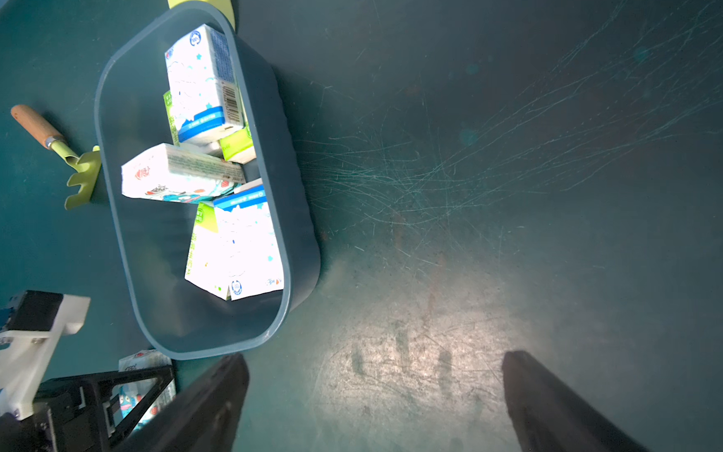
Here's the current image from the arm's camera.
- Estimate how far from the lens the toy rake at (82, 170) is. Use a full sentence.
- The toy rake at (82, 170) has a depth from the camera of 0.345 meters.
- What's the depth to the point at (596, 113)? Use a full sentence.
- The z-distance from the camera to the point at (596, 113) is 0.176 meters.
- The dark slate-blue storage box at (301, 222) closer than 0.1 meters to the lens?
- Nope.
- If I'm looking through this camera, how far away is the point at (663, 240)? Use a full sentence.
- The point at (663, 240) lies at roughly 0.168 meters from the camera.
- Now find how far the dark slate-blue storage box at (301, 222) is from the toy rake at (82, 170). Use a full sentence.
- The Euclidean distance from the toy rake at (82, 170) to the dark slate-blue storage box at (301, 222) measures 0.322 meters.
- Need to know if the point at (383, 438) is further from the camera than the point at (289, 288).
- Yep.
